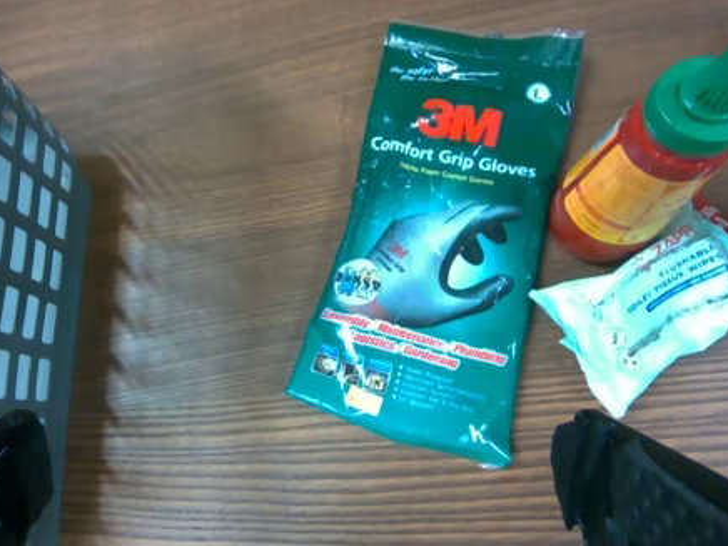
The move that takes the tool tip to the bottle, in its own frame, is 0.151 m to the right, 0.012 m up and 0.151 m forward.
Reaching the green ribbed lid means the fingers travel 0.156 m to the right, 0.028 m up and 0.144 m forward.
The separation between the fingertips and the white packet measures 0.281 m.
